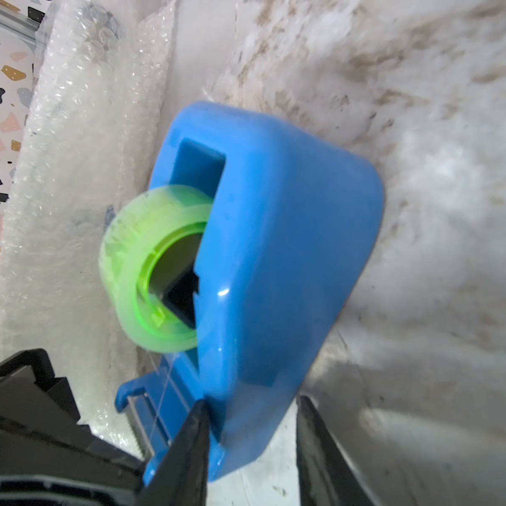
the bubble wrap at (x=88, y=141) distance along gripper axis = 12.3 cm
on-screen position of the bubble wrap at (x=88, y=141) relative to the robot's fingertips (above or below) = above
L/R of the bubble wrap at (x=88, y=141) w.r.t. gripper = left
